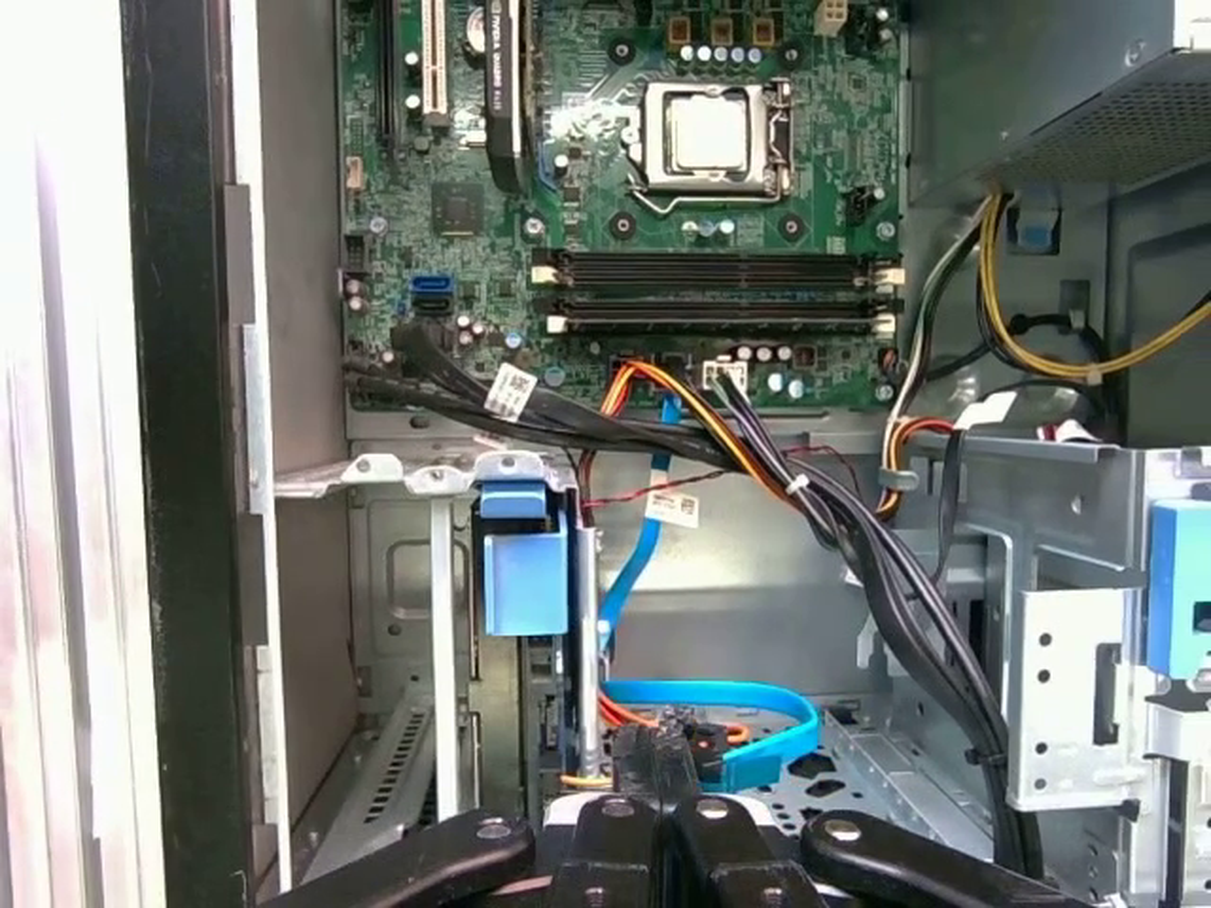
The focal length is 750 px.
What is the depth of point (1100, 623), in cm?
19.9
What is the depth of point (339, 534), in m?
0.33
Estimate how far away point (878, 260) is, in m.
0.33
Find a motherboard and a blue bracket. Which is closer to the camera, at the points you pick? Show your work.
Motherboard: at (595, 184), depth ≈ 32.5 cm
Blue bracket: at (1179, 572), depth ≈ 19.1 cm
Comparison: 19.1 < 32.5
Closer to the camera: blue bracket
